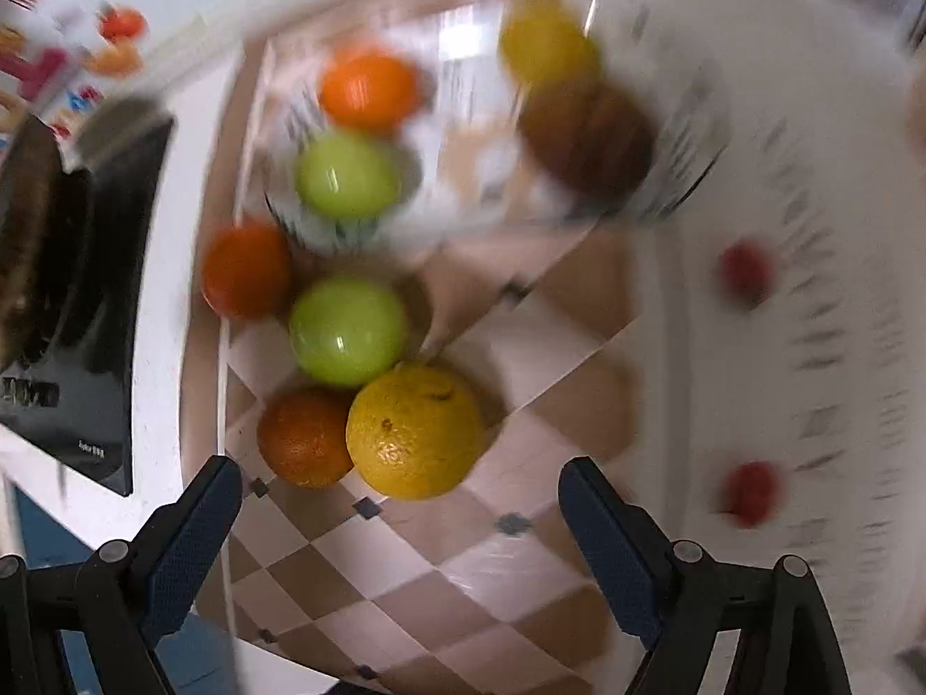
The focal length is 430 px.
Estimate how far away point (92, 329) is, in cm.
38.0
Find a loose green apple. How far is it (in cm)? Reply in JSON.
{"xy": [348, 331], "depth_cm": 20.1}
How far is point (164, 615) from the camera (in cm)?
6.1
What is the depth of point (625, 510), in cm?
8.0
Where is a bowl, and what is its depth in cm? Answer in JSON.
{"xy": [681, 176], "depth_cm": 16.3}
